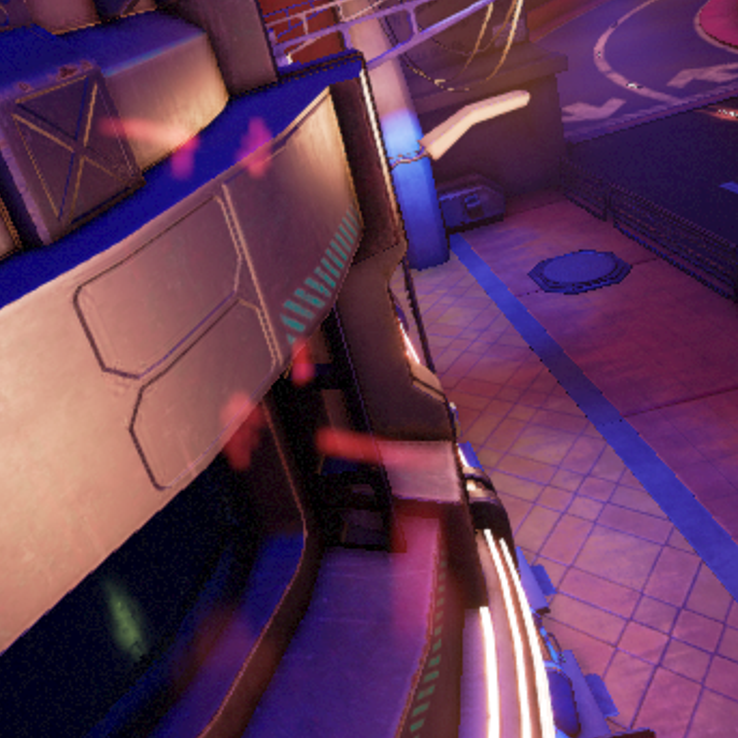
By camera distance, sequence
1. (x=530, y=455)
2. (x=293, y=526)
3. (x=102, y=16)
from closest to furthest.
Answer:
(x=102, y=16), (x=293, y=526), (x=530, y=455)

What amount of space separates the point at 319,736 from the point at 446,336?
13509mm

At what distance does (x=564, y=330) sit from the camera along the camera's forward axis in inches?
605

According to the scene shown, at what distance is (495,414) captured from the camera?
1348 centimetres

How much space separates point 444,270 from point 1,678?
57.8 ft

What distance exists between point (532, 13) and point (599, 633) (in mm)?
50437

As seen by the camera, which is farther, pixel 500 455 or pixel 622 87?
pixel 622 87

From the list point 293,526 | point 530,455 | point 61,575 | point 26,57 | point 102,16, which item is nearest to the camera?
point 61,575

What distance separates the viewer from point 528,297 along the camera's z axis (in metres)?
16.8

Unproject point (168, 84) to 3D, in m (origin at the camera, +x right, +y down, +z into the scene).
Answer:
(-0.73, -1.04, 2.31)

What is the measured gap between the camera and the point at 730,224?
59.4 feet

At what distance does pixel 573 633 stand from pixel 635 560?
1.44 meters

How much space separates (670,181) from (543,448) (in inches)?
490

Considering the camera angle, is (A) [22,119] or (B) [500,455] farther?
(B) [500,455]

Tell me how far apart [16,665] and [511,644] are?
2.65 m

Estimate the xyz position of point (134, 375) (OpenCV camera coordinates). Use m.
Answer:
(-0.56, 0.01, 1.58)

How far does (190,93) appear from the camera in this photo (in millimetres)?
2490

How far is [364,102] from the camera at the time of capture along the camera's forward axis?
274 centimetres

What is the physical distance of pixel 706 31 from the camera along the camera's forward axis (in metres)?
35.6

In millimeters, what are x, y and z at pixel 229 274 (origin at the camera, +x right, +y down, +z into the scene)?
(-398, -271, 1880)

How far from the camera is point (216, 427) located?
1.85m

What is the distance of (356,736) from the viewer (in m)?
2.99

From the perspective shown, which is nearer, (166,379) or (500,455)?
(166,379)
